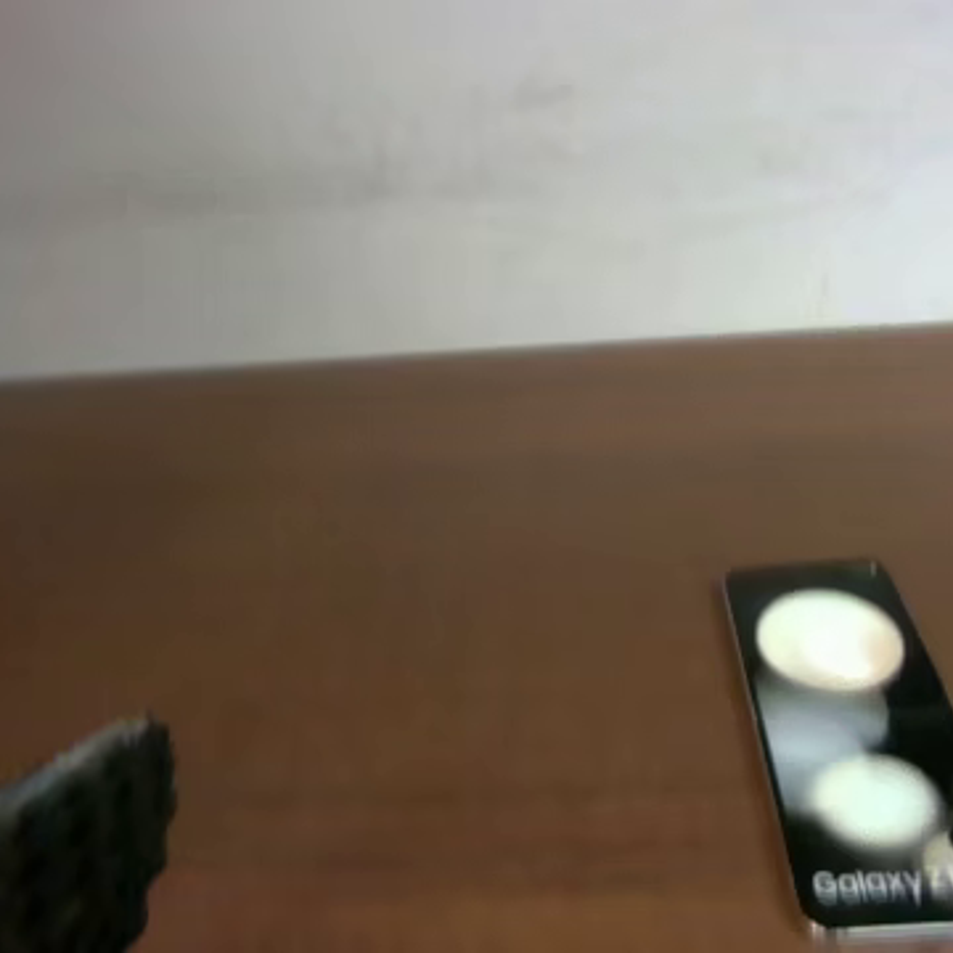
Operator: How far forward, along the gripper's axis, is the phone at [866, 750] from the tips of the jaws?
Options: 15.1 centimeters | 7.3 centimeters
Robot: 15.1 centimeters
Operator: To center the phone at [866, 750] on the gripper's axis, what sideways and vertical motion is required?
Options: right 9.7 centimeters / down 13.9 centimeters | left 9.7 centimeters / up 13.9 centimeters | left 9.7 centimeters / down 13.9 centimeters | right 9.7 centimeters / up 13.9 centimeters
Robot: right 9.7 centimeters / down 13.9 centimeters
